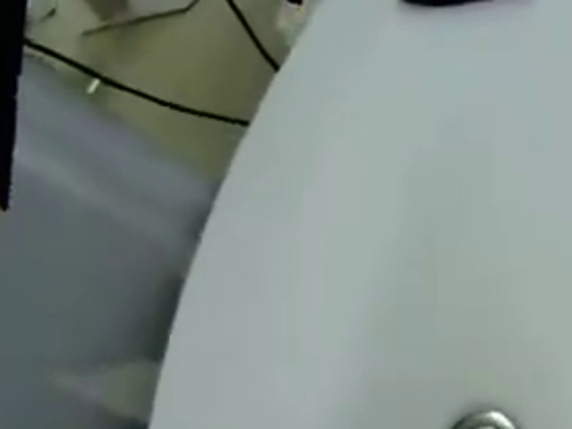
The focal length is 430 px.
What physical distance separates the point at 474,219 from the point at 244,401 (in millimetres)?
149

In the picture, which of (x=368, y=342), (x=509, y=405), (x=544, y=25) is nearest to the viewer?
(x=509, y=405)

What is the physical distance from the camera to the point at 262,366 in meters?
0.211

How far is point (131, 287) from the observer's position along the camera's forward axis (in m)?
0.272

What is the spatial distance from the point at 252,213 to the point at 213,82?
1.543 meters

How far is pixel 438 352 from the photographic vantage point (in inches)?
7.00

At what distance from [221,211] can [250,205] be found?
0.066ft

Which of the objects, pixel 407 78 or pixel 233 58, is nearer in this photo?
pixel 407 78

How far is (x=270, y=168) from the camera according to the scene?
10.50 inches

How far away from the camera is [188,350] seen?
0.234 m

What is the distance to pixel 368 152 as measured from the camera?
0.244 metres

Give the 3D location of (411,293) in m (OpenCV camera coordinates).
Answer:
(0.059, 0.037, 0.196)

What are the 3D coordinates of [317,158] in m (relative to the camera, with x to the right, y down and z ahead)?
(0.018, -0.033, 0.256)

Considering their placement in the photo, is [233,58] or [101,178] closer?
[101,178]

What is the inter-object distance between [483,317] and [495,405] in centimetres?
4.1

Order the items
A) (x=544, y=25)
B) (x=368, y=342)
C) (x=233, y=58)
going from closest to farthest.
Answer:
1. (x=368, y=342)
2. (x=544, y=25)
3. (x=233, y=58)

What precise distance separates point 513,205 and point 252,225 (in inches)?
5.68

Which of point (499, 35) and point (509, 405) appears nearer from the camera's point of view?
point (509, 405)

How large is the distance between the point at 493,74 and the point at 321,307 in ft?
0.570

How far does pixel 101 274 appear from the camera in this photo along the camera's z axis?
0.858 feet

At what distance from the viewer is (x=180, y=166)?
27.5cm

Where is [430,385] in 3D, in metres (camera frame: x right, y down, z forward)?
(0.061, 0.075, 0.173)

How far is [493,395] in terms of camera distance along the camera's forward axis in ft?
0.520
